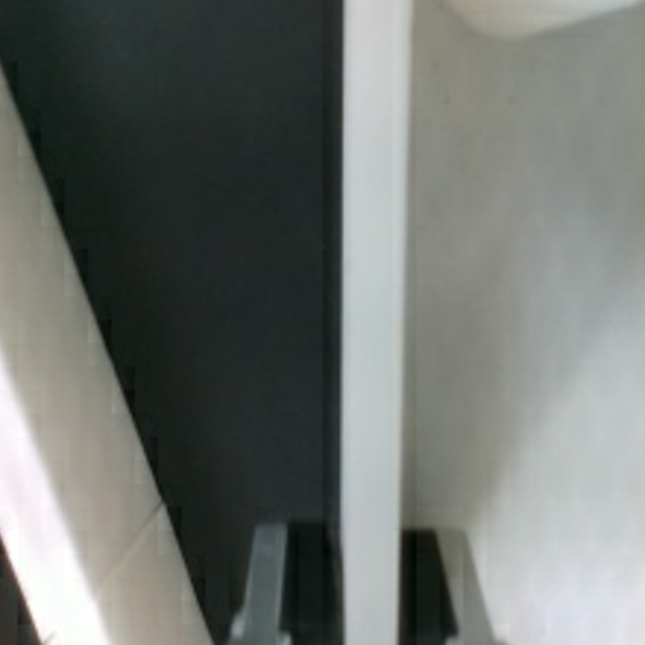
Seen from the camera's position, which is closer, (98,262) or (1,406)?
(1,406)

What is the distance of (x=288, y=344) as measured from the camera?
12.5cm

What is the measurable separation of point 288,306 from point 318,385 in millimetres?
14

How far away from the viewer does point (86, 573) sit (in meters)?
0.12

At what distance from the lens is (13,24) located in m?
0.13

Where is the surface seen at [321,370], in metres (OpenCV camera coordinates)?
(0.000, 0.007, 0.124)

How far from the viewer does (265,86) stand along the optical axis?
0.384 feet

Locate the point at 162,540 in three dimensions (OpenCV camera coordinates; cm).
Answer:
(-4.8, 3.7, 14.0)

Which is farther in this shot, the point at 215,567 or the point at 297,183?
the point at 215,567

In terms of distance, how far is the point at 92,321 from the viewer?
0.457ft

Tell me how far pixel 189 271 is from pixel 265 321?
23mm

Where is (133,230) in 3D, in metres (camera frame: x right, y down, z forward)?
(-0.054, -0.015, 0.132)

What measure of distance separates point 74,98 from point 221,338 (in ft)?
0.18

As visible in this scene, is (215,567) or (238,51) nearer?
(238,51)

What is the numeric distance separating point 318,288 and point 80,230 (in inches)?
2.83

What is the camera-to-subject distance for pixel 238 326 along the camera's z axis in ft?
0.42

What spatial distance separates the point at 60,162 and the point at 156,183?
3.1 centimetres

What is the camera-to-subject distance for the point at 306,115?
115 mm

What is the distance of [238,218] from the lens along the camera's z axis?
12.4 centimetres

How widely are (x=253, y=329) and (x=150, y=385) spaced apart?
0.04 meters

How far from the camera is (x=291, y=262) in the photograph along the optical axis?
122 millimetres
